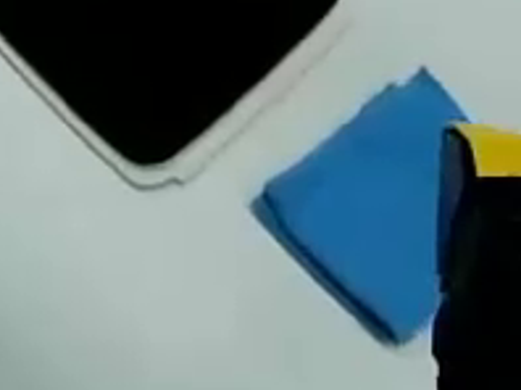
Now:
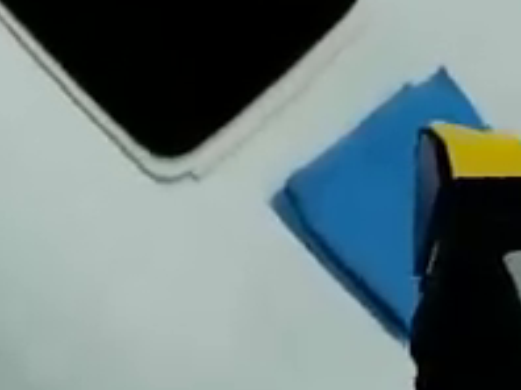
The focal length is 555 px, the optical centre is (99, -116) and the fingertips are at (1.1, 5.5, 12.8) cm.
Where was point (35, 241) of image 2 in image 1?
[19, 250]
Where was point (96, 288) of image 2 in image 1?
[79, 295]
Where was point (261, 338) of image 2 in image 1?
[244, 342]
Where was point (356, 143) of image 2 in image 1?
[339, 146]
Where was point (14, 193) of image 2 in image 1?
out of view
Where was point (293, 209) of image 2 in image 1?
[271, 213]
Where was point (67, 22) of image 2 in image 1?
[47, 31]
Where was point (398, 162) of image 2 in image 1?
[386, 163]
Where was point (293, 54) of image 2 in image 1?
[273, 57]
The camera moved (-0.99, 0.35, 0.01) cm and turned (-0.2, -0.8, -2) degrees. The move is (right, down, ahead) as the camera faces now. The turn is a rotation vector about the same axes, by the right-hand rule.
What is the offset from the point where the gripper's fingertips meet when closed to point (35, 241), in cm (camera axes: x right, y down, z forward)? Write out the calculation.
In image 1: (19, 250)
Lens distortion: too large to triangulate
Depth by eye ≈ 19.8 cm
Right of the camera ≈ -2.7 cm
Down from the camera ≈ 15.0 cm
Offset = (right, down, depth) - fingertips = (-2.7, 15.0, 19.8) - (1.1, 5.5, 12.8) = (-3.8, 9.5, 7.0) cm
If I closed now, would that point be between the fingertips? no
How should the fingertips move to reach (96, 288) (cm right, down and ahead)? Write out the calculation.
In image 1: (79, 295)
Lens distortion: too large to triangulate
Depth by eye ≈ 17.8 cm
Right of the camera ≈ -0.2 cm
Down from the camera ≈ 16.1 cm
Offset = (right, down, depth) - fingertips = (-0.2, 16.1, 17.8) - (1.1, 5.5, 12.8) = (-1.3, 10.6, 5.0) cm
If I closed now, would that point be between the fingertips? no
